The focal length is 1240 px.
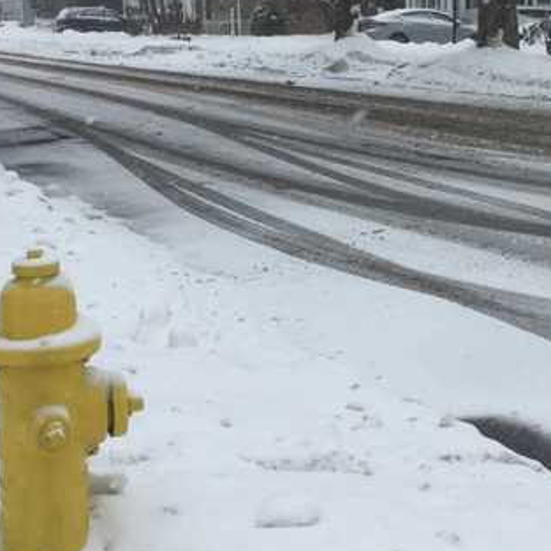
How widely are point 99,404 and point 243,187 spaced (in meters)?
6.71

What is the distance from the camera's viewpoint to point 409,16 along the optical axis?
38.5 metres

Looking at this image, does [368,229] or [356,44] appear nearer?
[368,229]

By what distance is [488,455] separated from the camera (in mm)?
4103

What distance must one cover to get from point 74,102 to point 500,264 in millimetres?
10960

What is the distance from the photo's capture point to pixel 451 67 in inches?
790

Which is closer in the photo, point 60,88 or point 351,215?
point 351,215

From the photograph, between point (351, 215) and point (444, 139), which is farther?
point (444, 139)

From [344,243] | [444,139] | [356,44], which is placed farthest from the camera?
[356,44]

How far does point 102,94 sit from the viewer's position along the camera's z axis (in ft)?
58.9

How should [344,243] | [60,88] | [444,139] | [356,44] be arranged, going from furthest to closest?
[356,44]
[60,88]
[444,139]
[344,243]

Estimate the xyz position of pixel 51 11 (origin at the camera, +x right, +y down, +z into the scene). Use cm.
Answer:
(-1202, -1421, 6651)

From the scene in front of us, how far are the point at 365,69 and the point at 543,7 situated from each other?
91.9ft

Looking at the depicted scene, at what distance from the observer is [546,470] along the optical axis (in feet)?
13.4

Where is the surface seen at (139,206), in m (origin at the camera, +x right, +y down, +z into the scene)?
(-0.98, -0.50, 9.05)

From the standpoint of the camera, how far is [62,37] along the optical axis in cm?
4237

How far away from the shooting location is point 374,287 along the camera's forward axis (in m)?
6.53

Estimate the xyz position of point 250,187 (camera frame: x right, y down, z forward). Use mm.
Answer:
(-193, -693, 9729)

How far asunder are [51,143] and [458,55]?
395 inches

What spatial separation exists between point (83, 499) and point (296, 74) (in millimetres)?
18864

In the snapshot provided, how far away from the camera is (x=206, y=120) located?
46.2 feet

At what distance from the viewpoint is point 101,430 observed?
3.12 meters

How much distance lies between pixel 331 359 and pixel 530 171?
501 cm
